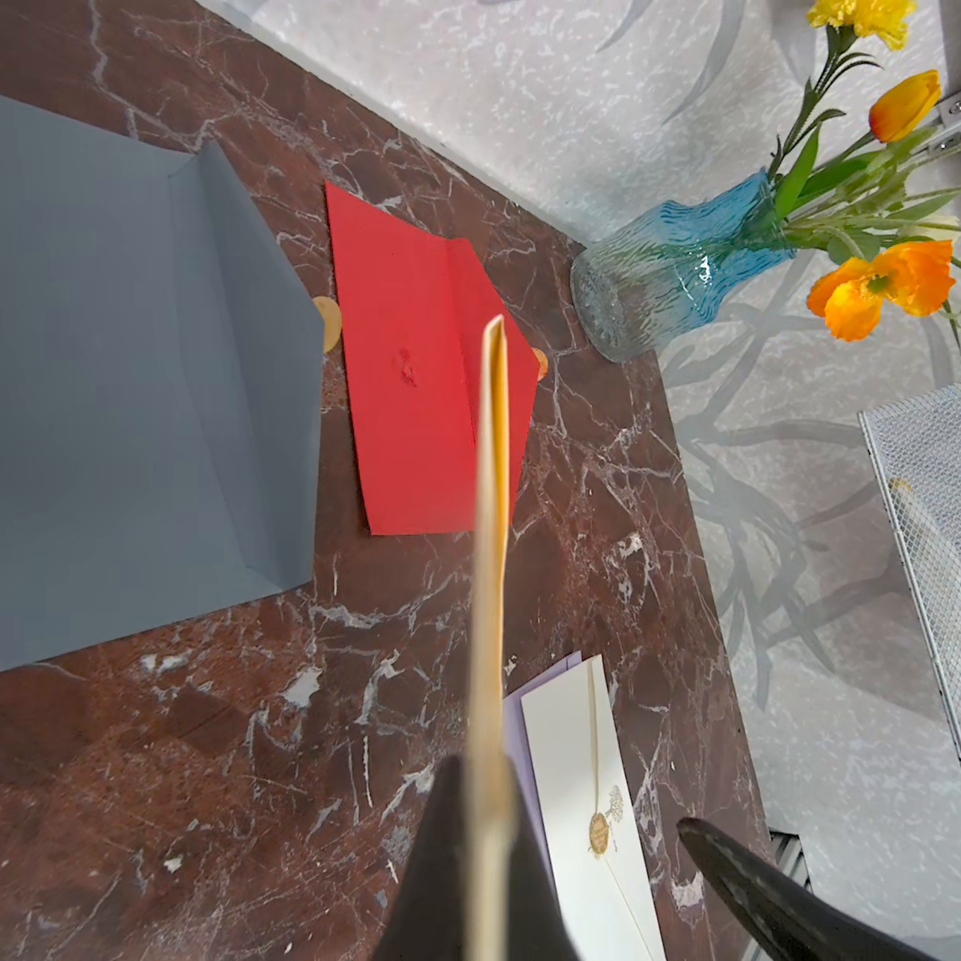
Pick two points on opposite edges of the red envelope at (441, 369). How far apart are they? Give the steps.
Physical size ≈ 21.8 cm
Edge pixels: (426, 232), (460, 531)
Size in the image = √((460 - 426)² + (531 - 232)²) = 301 px
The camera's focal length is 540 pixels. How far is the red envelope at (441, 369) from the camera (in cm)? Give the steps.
Depth = focal length · physical size / size in the image = 540 · 21.8 / 301 = 39.1 cm
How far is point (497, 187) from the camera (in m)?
0.549
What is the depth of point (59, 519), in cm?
21.0
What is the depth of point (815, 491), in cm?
68.3
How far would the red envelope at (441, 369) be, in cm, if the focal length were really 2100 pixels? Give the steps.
Depth = focal length · physical size / size in the image = 2100 · 21.8 / 301 = 152.1 cm
